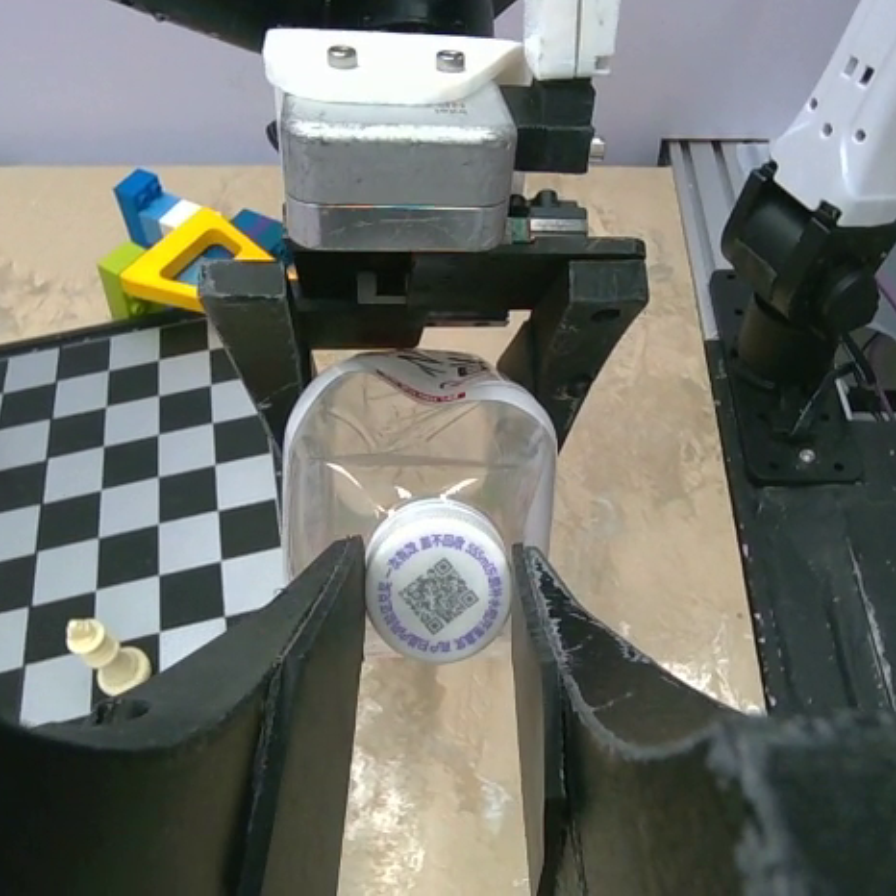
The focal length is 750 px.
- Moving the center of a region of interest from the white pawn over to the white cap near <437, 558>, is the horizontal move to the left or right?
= right
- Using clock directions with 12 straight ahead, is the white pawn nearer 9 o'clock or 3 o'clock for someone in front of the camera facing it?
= 3 o'clock
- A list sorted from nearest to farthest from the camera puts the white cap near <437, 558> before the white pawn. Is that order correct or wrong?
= correct
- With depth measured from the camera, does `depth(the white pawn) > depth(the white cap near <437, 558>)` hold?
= yes
